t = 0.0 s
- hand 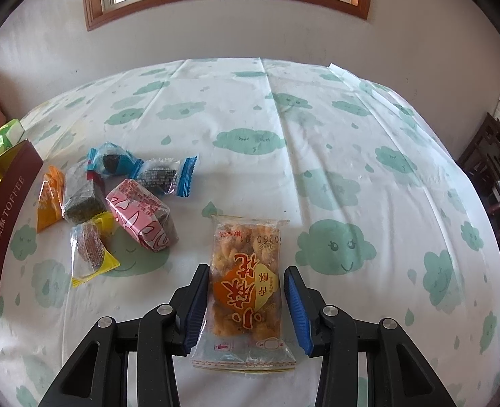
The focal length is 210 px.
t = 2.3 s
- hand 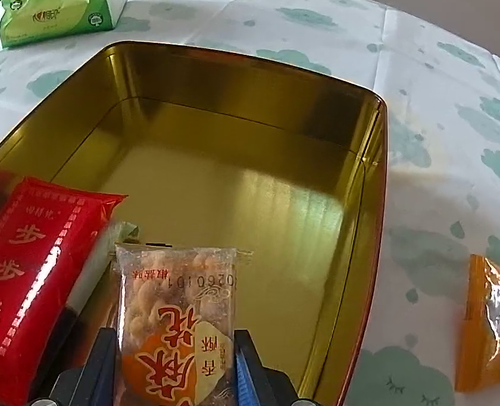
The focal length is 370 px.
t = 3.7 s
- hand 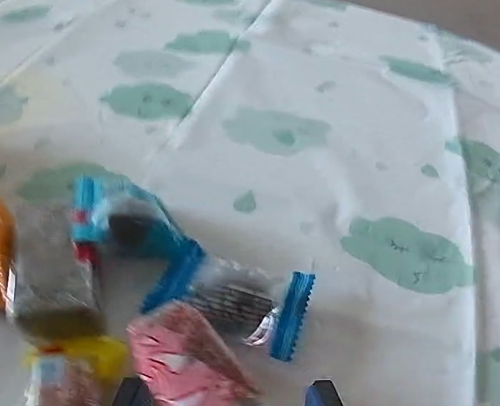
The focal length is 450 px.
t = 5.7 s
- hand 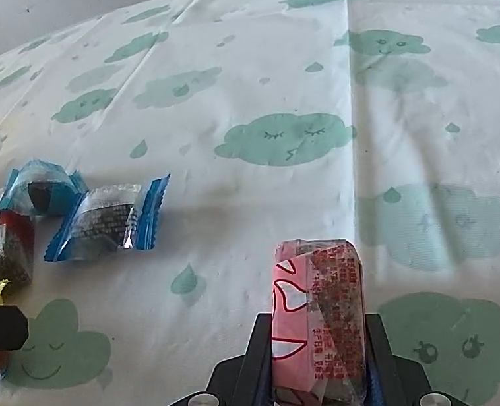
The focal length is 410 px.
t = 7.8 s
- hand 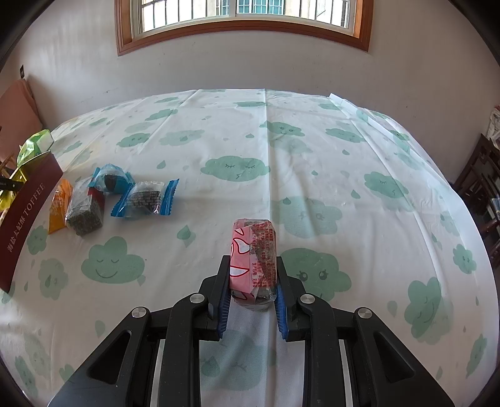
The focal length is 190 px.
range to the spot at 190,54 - 79 cm
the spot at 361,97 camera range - 87 cm
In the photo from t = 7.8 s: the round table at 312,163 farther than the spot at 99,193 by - 6 cm
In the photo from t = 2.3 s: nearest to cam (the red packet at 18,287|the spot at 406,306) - The red packet at 18,287
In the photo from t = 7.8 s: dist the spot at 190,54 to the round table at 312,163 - 111 cm
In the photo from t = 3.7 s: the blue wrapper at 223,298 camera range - 17 cm
